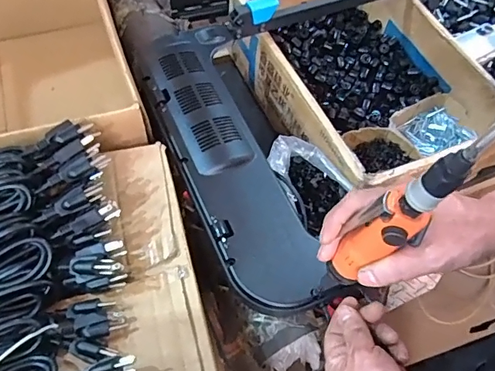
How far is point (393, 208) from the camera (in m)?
0.355
